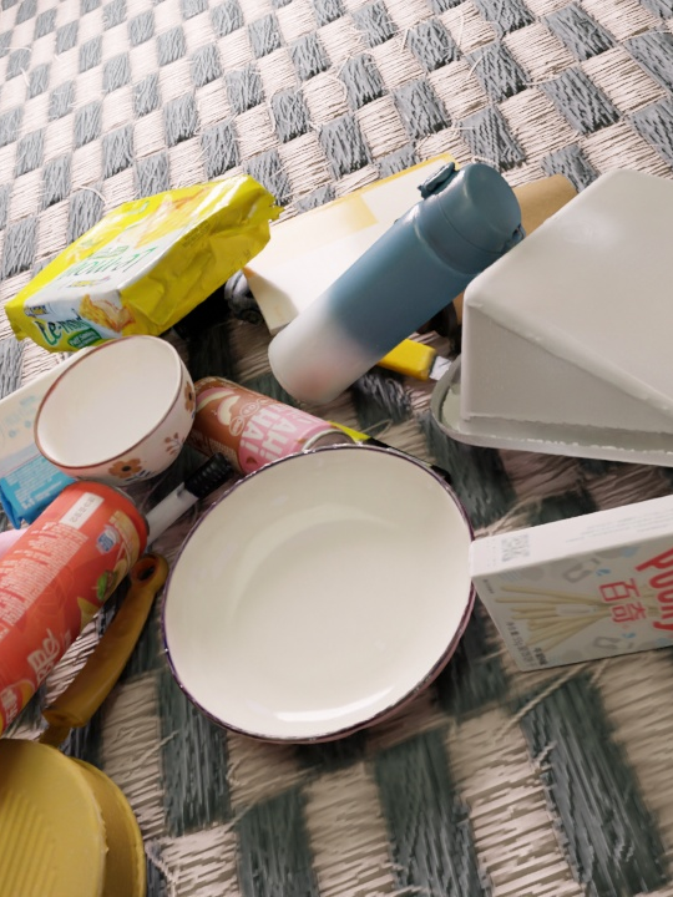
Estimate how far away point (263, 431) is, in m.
0.769
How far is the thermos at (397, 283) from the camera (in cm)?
76.5
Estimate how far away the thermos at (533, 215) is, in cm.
83.1
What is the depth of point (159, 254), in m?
0.900
